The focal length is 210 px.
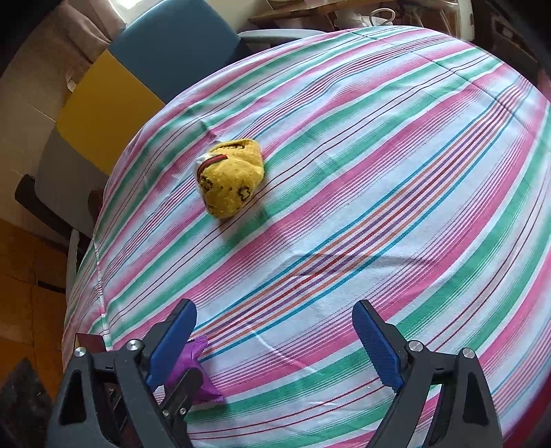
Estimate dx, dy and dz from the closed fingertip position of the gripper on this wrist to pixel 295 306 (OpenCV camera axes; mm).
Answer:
(15, 12, 21)

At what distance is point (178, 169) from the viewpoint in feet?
0.870

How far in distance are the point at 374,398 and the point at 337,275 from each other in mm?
94

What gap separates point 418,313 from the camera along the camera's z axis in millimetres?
110

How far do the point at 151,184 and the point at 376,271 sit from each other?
0.318 meters

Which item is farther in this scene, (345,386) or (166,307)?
(166,307)

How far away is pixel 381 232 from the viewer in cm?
13.9

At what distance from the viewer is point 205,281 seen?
193 millimetres

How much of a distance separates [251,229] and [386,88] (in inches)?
8.79

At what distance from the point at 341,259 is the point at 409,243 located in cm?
5.2

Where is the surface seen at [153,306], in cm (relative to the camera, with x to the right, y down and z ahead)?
(-14.4, 7.8, 21.5)

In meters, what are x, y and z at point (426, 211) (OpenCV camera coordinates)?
(0.113, -0.021, 0.127)

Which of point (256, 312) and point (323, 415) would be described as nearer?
point (323, 415)

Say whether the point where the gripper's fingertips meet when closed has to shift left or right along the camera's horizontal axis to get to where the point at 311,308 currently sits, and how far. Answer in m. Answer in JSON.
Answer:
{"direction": "right", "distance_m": 0.026}

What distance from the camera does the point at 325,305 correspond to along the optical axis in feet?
0.462

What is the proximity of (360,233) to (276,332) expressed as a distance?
0.096m

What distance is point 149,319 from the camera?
0.211 metres

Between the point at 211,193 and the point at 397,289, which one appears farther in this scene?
the point at 211,193

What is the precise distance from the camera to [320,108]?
0.199 m

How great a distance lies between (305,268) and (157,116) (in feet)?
1.081

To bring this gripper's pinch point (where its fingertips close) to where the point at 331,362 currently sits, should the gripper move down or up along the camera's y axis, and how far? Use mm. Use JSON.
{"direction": "down", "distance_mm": 47}

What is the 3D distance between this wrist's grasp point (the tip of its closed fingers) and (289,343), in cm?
4.2

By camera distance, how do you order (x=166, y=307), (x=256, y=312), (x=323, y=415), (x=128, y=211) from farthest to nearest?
(x=128, y=211)
(x=166, y=307)
(x=256, y=312)
(x=323, y=415)

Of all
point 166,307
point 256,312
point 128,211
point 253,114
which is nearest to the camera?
point 256,312

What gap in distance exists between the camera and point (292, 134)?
202 mm

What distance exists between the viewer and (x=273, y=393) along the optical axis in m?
0.131

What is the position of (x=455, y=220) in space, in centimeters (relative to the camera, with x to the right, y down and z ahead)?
(13.4, -1.5, 11.3)
